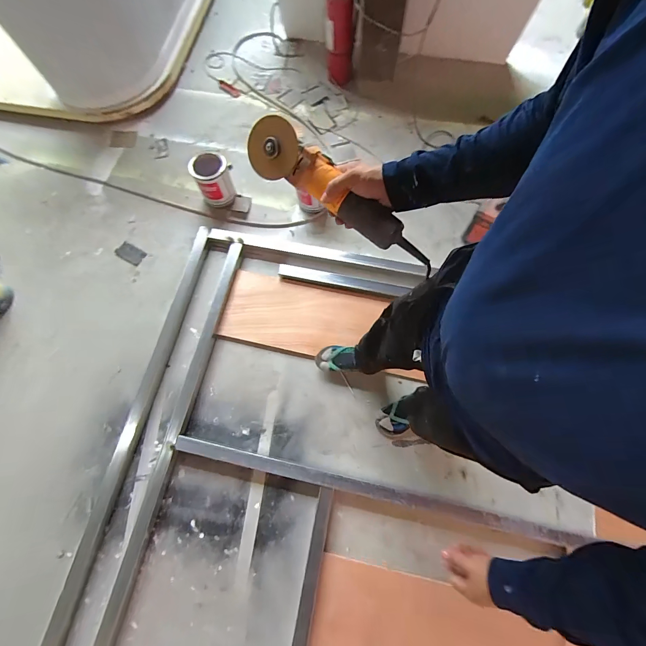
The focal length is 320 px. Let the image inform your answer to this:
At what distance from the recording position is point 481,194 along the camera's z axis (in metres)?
0.456

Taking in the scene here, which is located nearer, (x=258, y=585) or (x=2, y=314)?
(x=258, y=585)

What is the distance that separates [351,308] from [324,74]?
4.450ft

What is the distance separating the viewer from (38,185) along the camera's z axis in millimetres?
1494

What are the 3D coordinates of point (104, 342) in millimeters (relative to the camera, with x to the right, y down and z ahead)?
(-930, 83, 1357)

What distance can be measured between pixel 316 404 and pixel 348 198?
36.33 inches

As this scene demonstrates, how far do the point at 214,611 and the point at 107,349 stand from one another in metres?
1.049

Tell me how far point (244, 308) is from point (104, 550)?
3.141ft

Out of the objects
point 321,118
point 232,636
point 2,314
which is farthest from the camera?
point 321,118

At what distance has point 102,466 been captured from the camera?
115.7cm

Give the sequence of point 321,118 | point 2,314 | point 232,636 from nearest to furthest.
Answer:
point 232,636, point 2,314, point 321,118

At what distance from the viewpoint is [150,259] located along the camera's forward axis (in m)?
1.451

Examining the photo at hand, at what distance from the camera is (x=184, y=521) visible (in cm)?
111.6

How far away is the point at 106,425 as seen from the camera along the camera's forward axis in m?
1.177

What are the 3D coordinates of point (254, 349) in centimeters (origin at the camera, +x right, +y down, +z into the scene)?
(-28.5, 11.0, 132.9)

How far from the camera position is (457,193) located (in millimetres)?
463

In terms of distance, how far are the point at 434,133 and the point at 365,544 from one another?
71.71 inches

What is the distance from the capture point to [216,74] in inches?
67.43

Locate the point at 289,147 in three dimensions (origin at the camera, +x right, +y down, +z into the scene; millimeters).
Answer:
(-52, -274, 498)

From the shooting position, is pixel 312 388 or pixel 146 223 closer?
pixel 312 388

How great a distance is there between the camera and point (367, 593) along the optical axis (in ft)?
3.520

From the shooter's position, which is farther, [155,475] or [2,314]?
[2,314]

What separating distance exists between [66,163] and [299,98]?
1.182 m
